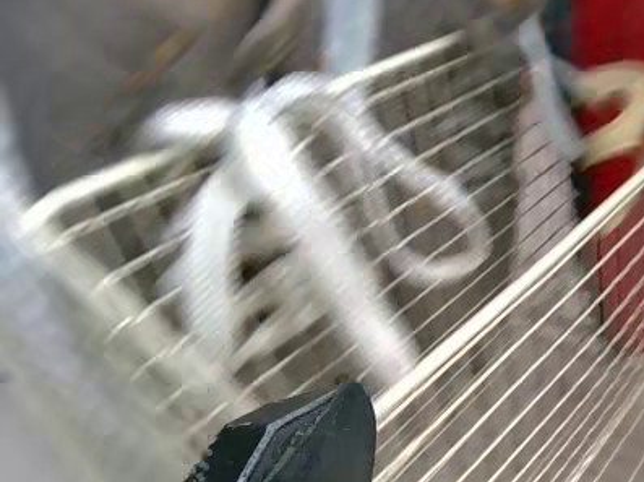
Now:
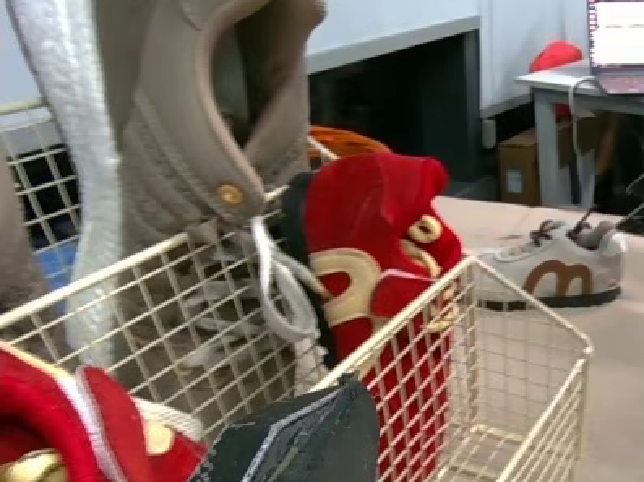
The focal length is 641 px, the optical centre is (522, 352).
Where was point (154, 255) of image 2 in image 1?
[428, 58]
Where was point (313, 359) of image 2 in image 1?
[564, 202]
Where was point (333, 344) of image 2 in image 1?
[589, 186]
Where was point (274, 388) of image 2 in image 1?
[515, 238]
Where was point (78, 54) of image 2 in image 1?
out of view
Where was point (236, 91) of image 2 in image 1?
out of view
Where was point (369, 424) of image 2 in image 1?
on the gripper
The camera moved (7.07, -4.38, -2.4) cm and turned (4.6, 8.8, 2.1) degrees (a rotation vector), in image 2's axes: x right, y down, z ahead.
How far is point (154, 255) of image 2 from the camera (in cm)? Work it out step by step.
Match in image 1: (428, 58)
Lens distortion: small
With the camera's turn undone = (428, 58) rotated by (-4.6, -8.8, -2.1) degrees = (319, 114)
Disparity in x = 319 − 154 = 165 px
Pixels from centre = 319 − 522 = -203 px
Depth = (focal length × move right − pixels from centre × move ahead) ÷ disparity = (641 × 7.07 − (-203) × (-2.4)) ÷ 165 = (4531.87 − 487.2) ÷ 165 = 4044.67 ÷ 165 = 24.5 cm
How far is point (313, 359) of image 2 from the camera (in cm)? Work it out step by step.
Match in image 1: (564, 202)
Lens distortion: small
With the camera's turn undone = (564, 202) rotated by (-4.6, -8.8, -2.1) degrees = (461, 256)
Disparity in x = 461 − 313 = 148 px
Pixels from centre = 461 − 522 = -61 px
Depth = (focal length × move right − pixels from centre × move ahead) ÷ disparity = (641 × 7.07 − (-61) × (-2.4)) ÷ 148 = (4531.87 − 146.4) ÷ 148 = 4385.47 ÷ 148 = 29.6 cm
